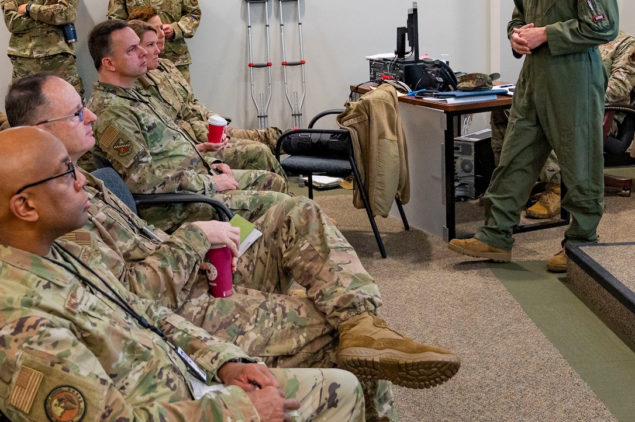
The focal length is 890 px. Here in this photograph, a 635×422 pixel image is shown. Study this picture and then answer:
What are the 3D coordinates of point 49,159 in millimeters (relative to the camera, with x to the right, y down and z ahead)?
(-520, -100, 1721)

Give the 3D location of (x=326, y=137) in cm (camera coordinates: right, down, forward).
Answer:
(5, -38, 453)

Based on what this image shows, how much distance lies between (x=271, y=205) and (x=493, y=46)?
3.92 metres

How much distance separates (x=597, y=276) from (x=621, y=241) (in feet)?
2.48

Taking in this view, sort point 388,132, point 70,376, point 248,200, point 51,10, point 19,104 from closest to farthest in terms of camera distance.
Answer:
point 70,376 → point 19,104 → point 248,200 → point 388,132 → point 51,10

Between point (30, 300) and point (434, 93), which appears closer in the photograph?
point (30, 300)

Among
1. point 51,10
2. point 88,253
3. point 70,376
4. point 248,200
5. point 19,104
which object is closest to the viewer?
point 70,376

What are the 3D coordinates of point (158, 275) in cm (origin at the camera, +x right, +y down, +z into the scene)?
(-41, 17, 232)

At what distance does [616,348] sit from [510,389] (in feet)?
1.67

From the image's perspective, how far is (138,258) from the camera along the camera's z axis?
248cm

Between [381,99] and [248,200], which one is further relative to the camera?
[381,99]

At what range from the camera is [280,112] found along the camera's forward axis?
22.7ft

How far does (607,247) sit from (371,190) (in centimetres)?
113

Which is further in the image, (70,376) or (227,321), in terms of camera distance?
(227,321)

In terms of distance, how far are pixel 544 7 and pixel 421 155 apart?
0.98 m

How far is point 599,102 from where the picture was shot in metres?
3.95

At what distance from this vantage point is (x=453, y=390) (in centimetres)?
302

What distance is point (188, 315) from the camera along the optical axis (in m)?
2.40

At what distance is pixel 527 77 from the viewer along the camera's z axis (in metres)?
4.06

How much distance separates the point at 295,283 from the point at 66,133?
1.85 meters

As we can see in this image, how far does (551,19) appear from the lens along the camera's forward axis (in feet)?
13.0

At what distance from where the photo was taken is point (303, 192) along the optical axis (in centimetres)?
586

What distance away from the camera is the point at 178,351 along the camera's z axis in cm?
193
